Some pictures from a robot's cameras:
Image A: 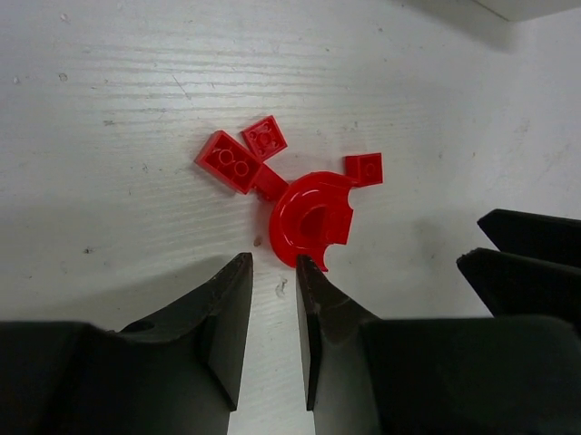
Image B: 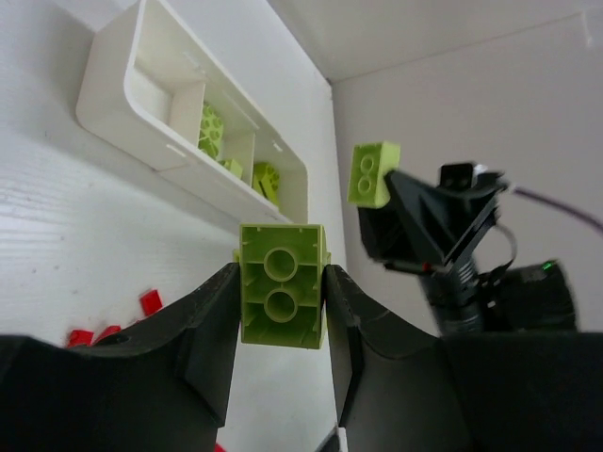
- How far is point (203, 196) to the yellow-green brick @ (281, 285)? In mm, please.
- 242 millimeters
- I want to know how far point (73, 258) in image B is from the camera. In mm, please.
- 239 millimeters
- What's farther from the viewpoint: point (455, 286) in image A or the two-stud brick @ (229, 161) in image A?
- point (455, 286) in image A
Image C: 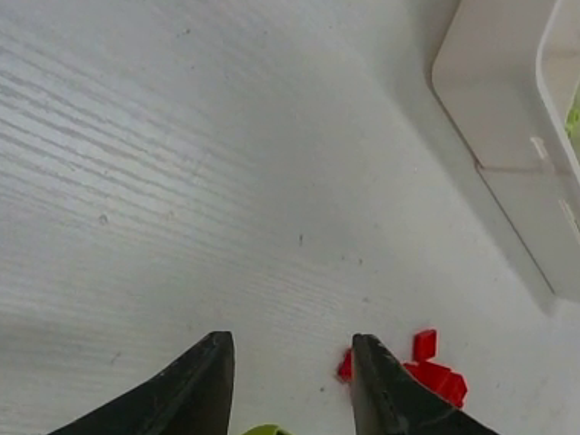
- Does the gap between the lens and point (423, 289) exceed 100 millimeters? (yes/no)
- yes
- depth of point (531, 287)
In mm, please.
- 430 millimeters
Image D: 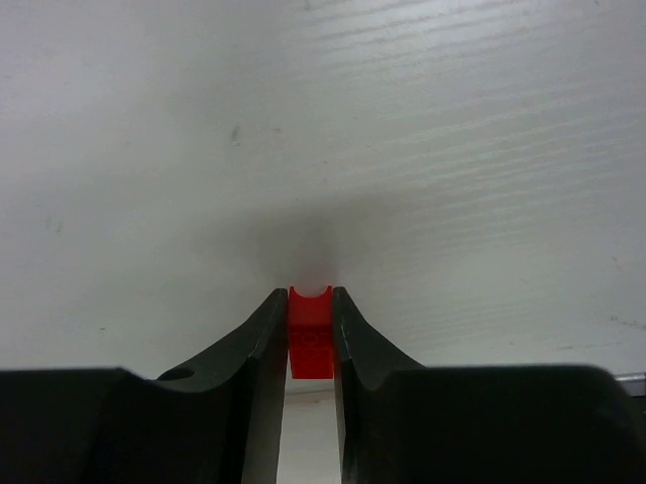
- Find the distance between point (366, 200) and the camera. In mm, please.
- 150 millimeters
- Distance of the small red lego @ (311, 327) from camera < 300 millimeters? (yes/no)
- yes
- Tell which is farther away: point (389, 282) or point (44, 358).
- point (44, 358)
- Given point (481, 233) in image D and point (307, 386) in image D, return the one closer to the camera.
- point (481, 233) in image D
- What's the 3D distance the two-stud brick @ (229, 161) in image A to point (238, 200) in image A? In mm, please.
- 21 millimeters
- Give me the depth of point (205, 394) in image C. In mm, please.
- 113 millimeters
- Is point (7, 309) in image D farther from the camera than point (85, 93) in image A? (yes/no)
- yes
